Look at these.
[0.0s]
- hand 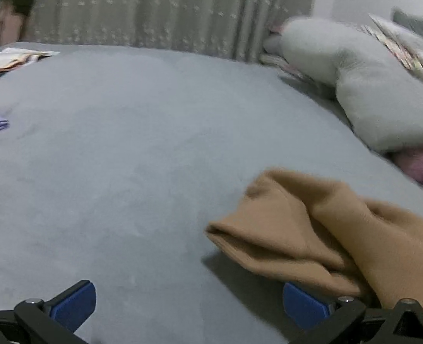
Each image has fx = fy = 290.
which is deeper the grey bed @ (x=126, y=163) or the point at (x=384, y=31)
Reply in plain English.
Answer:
The point at (x=384, y=31) is the farther one.
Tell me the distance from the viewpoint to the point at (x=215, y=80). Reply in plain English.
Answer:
Roughly 84 centimetres from the viewpoint.
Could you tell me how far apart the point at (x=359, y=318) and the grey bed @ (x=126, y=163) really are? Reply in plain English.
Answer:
Roughly 30 centimetres in a straight line.
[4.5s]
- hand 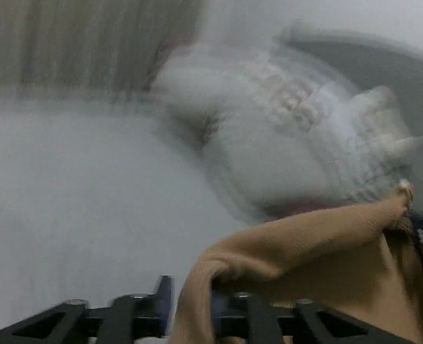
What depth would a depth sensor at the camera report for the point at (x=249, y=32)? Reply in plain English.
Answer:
About 210 centimetres from the camera.
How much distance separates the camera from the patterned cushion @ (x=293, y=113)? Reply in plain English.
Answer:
Depth: 69 centimetres.
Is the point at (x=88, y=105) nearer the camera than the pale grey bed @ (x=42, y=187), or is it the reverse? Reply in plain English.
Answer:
The pale grey bed @ (x=42, y=187) is the nearer one.
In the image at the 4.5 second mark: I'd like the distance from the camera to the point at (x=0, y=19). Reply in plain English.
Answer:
143 centimetres.
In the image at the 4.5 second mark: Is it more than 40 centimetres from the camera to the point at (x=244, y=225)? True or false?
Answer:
True
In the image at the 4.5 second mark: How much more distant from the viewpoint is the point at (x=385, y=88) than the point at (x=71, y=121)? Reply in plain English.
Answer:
About 19 centimetres further away.
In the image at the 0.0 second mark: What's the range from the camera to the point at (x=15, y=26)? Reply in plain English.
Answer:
Looks like 169 centimetres.
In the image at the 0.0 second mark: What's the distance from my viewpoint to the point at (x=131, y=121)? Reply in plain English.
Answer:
Somewhere near 45 centimetres.
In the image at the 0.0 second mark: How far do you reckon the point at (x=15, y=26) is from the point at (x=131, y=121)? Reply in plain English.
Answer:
About 216 centimetres.
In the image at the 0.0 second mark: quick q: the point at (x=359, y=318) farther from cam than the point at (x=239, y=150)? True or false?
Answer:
False
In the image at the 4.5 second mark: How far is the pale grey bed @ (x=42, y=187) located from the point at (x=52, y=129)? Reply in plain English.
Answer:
Straight line: 28 centimetres.
